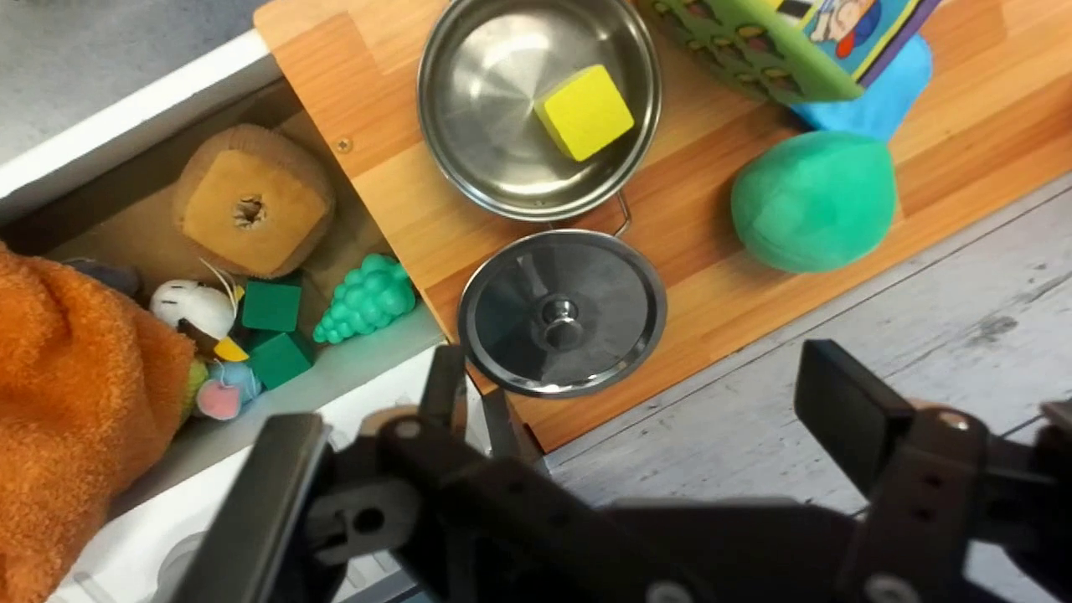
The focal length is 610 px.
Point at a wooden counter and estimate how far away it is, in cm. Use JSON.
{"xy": [711, 326], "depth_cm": 31.7}
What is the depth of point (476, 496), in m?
0.091
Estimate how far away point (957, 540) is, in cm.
7.7
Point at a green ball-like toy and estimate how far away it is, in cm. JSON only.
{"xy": [812, 201], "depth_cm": 25.0}
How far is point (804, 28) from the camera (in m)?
0.197
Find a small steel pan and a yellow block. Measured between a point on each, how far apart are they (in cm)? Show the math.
Small steel pan: pixel (493, 160), depth ≈ 27.3 cm
Yellow block: pixel (586, 113), depth ≈ 25.2 cm
Offset in the image plane ≈ 4.2 cm
Depth offset = 27.3 - 25.2 = 2.1 cm
Straight-line distance = √(offset in the image plane² + depth offset²) = √(4.2² + 2.1²) = 4.7 cm
